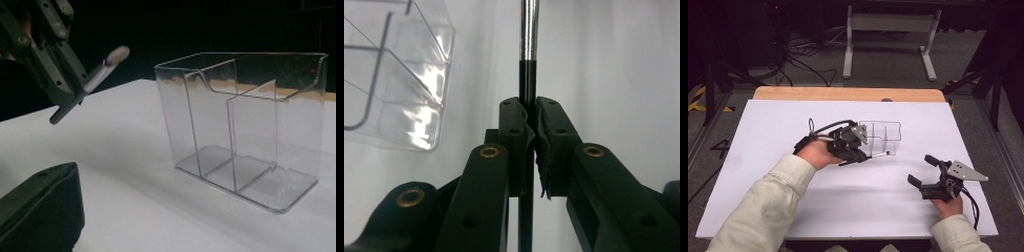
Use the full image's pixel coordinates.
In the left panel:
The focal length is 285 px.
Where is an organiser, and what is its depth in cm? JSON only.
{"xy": [245, 119], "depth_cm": 18.9}
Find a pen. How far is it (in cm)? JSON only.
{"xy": [89, 85], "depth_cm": 18.4}
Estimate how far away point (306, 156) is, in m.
0.21
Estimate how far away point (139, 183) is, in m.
0.27
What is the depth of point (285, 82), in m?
0.22
